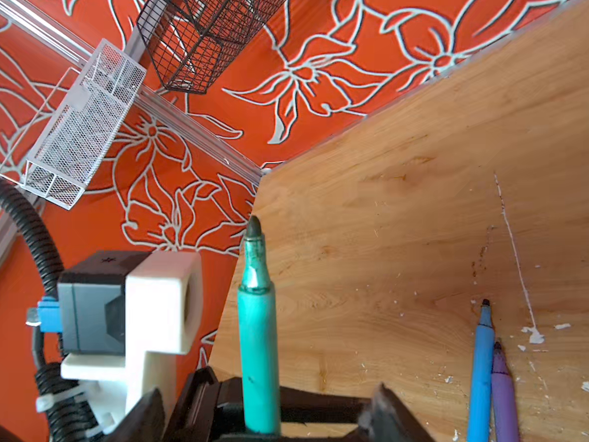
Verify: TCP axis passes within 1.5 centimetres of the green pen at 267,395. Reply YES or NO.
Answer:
NO
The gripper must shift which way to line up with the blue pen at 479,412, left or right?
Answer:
right
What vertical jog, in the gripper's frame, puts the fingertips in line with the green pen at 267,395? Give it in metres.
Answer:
down by 0.032 metres
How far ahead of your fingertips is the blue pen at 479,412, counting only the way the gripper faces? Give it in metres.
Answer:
approx. 0.118 metres
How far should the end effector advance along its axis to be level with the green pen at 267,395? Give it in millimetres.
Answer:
approx. 27 millimetres
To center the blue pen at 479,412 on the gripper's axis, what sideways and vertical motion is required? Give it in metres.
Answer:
right by 0.181 metres / down by 0.179 metres
